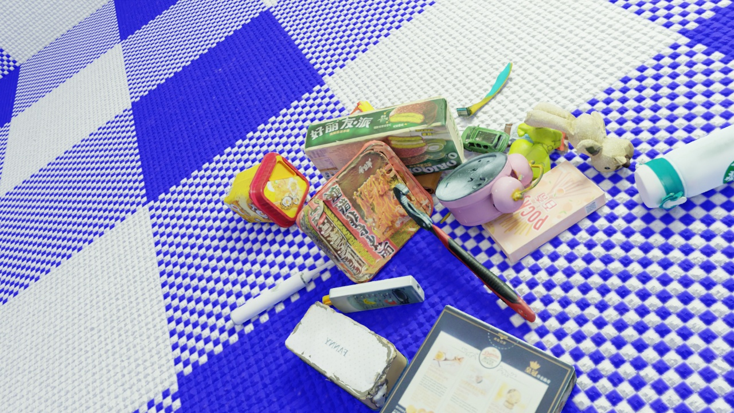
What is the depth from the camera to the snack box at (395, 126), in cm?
85.9
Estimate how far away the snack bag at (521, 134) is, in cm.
83.6
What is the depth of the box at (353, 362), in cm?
74.2
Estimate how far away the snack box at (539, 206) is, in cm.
75.5
